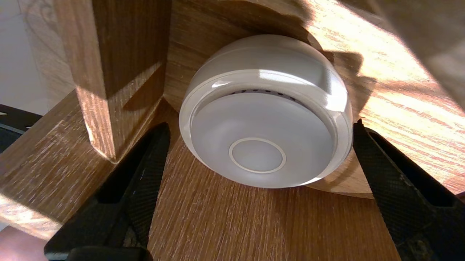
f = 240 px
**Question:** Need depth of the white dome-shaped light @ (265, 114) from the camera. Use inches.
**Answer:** 3.7in

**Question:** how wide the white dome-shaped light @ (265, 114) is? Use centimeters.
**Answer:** 7.5cm

